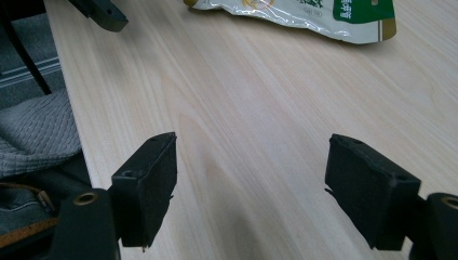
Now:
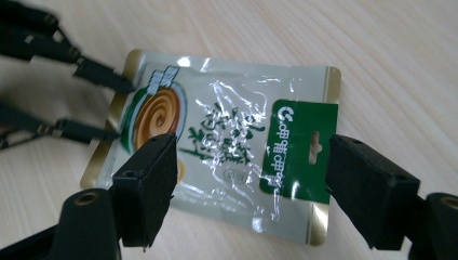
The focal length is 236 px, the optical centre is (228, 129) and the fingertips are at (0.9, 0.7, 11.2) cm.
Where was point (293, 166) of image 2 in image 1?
[360, 6]
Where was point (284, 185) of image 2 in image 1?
[353, 18]
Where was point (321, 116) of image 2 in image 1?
out of view
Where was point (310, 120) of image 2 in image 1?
out of view
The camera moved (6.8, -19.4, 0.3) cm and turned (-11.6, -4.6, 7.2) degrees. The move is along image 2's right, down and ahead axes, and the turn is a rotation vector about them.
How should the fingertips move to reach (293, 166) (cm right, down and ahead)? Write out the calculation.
Same point in image 1: (360, 6)
Lens distortion: small
Without the rotation = (360, 6) rotated by (11.6, 4.6, -7.2) degrees = (386, -94)
Parallax in y = -94 - 166 = -260 px
Pixels from centre = -94 - 129 = -223 px
Depth = (focal length × move down - pixels from centre × move ahead) / parallax = (236 × (-19.4) - (-223) × 0.3) / (-260) = (-4578.4 - (-66.9)) / (-260) = -4511.5 / (-260) = 17.4 cm
Right of the camera = (x - centre x) × depth / focal length = (293 - 228) × 17.4 / 236 = 4.8 cm
Down from the camera = (y - centre y) × depth / focal length = (166 - 129) × 17.4 / 236 = 2.7 cm
Offset = (right, down, depth) - fingertips = (4.8, 2.7, 17.4) - (0.9, 0.7, 11.2) = (3.9, 2.0, 6.2) cm
Would the fingertips close on that exact spot? no
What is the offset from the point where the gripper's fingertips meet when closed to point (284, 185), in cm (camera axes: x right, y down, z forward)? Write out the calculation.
Same point in image 1: (353, 18)
Lens distortion: small
Without the rotation = (353, 18) rotated by (11.6, 4.6, -7.2) degrees = (377, -75)
Parallax in y = -75 - 185 = -260 px
Pixels from centre = -75 - 129 = -204 px
Depth = (focal length × move down - pixels from centre × move ahead) / parallax = (236 × (-19.4) - (-204) × 0.3) / (-260) = (-4578.4 - (-61.2)) / (-260) = -4517.2 / (-260) = 17.4 cm
Right of the camera = (x - centre x) × depth / focal length = (284 - 228) × 17.4 / 236 = 4.1 cm
Down from the camera = (y - centre y) × depth / focal length = (185 - 129) × 17.4 / 236 = 4.1 cm
Offset = (right, down, depth) - fingertips = (4.1, 4.1, 17.4) - (0.9, 0.7, 11.2) = (3.2, 3.4, 6.2) cm
Would the fingertips close on that exact spot? no
